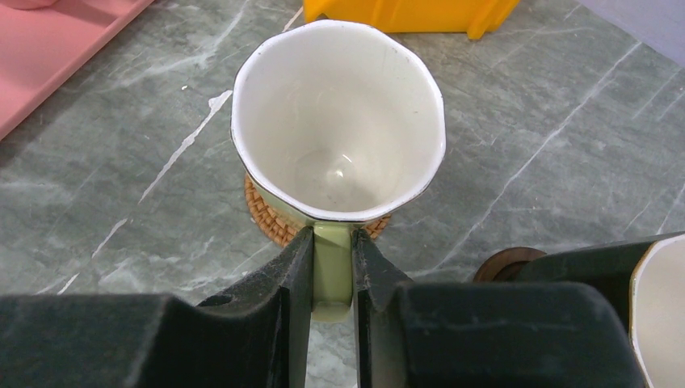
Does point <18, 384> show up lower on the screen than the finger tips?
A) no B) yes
B)
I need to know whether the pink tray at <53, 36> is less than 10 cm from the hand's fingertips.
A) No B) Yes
A)
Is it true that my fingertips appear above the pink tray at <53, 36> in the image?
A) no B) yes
A)
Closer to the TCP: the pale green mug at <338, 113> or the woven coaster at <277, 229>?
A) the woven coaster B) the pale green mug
B)
